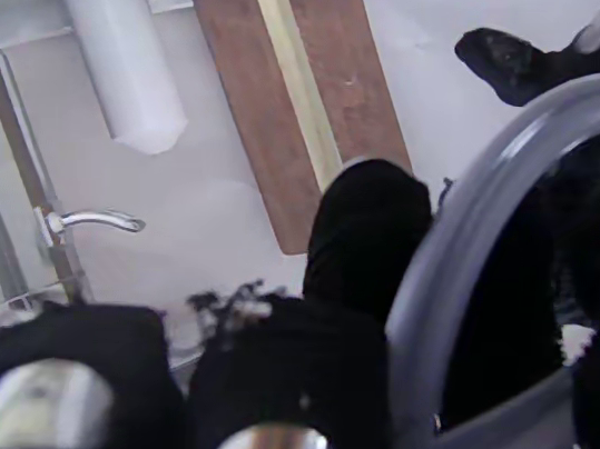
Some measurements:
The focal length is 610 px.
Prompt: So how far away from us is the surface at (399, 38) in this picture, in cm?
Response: 58.8 cm

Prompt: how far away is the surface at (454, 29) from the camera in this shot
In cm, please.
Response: 61.0 cm

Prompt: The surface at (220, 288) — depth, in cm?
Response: 51.6 cm

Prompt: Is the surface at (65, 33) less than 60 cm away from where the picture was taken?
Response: Yes

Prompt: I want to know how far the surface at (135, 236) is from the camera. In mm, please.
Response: 497 mm

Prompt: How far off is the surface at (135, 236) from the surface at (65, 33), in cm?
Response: 17.1 cm

